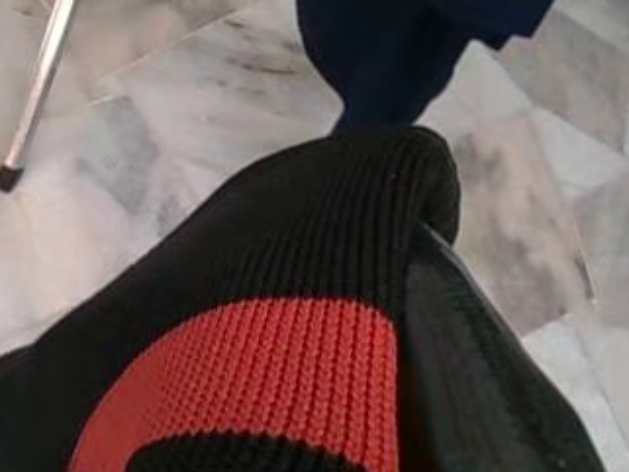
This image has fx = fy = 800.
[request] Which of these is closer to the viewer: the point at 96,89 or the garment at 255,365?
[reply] The garment at 255,365
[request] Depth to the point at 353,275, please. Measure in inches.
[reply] 2.7 inches
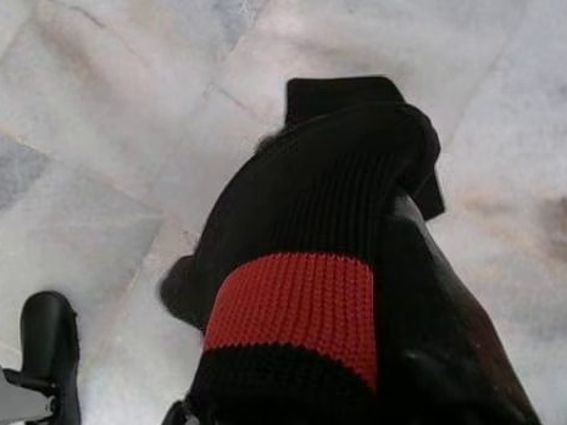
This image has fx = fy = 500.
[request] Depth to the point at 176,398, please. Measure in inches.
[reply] 25.5 inches
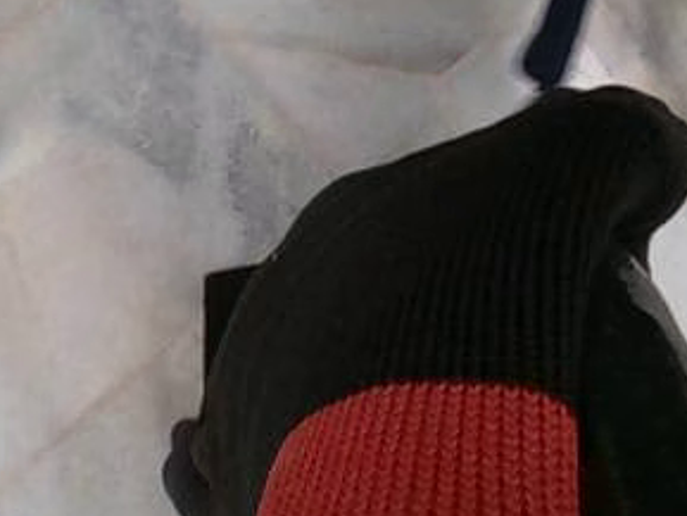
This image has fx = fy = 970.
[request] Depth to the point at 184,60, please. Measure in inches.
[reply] 29.0 inches
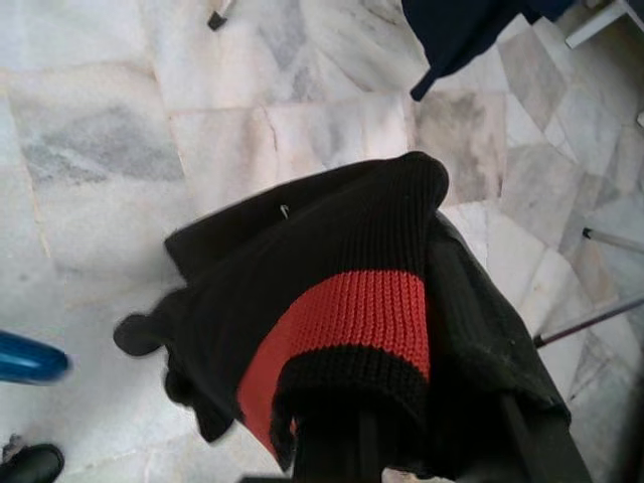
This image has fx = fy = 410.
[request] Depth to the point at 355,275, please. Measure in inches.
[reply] 2.6 inches
